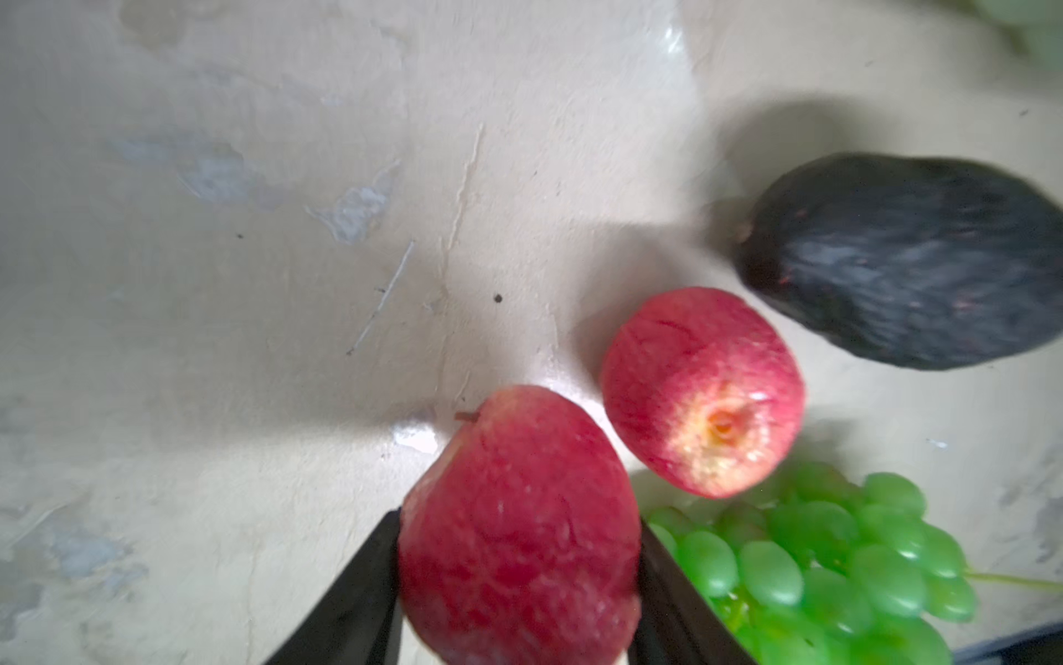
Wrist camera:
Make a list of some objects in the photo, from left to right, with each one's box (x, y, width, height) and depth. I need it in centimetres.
- green grape bunch: [646, 462, 332, 203], 13.1 cm
- pale green object: [676, 531, 63, 68], 12.9 cm
- pale green object: [738, 541, 66, 65], 12.3 cm
- pale green object: [752, 607, 79, 58], 11.7 cm
- pale green object: [798, 501, 62, 70], 13.5 cm
- pale green object: [802, 568, 73, 69], 12.1 cm
- pale green object: [849, 544, 78, 73], 11.8 cm
- pale green object: [856, 504, 70, 56], 13.1 cm
- pale green object: [863, 472, 64, 46], 14.9 cm
- pale green object: [876, 617, 77, 48], 11.5 cm
- pale green object: [918, 524, 48, 54], 13.5 cm

